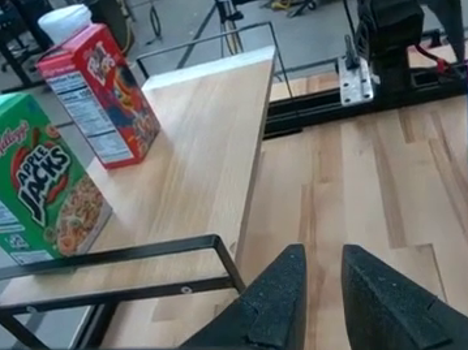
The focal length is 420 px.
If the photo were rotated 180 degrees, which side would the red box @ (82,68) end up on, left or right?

Right.

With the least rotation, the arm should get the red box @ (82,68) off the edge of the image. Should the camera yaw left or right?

Right.

